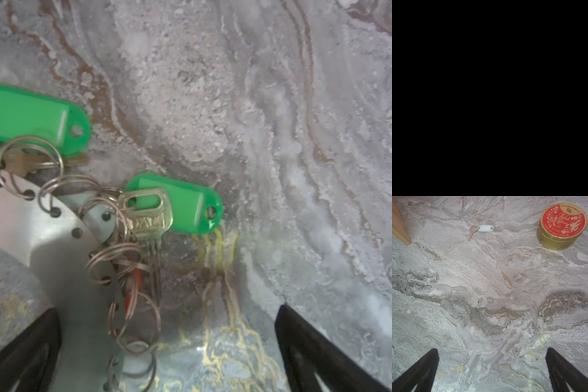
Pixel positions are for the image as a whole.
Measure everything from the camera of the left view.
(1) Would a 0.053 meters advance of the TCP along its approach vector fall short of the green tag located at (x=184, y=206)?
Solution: No.
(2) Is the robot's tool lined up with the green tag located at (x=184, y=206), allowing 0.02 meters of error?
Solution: No.
